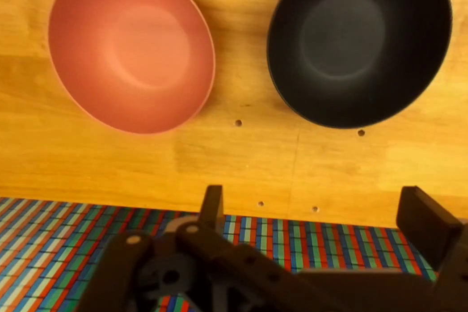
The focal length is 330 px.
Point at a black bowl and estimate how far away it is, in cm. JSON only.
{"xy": [357, 49], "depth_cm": 37.6}
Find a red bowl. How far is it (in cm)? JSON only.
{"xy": [131, 46], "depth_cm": 38.8}
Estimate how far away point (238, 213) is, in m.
0.504
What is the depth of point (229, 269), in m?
0.088
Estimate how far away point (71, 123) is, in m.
0.444
